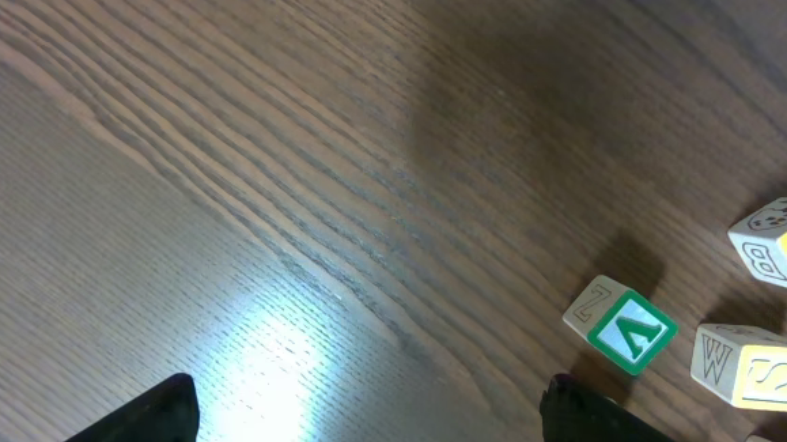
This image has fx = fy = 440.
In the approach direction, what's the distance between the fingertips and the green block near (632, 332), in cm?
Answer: 8.9 cm.
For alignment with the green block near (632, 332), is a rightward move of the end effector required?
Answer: Yes.
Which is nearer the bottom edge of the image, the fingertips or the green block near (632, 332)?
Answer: The fingertips.
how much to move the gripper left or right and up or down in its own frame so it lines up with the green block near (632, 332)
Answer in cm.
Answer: Right by 12.0 cm; down by 5.0 cm.
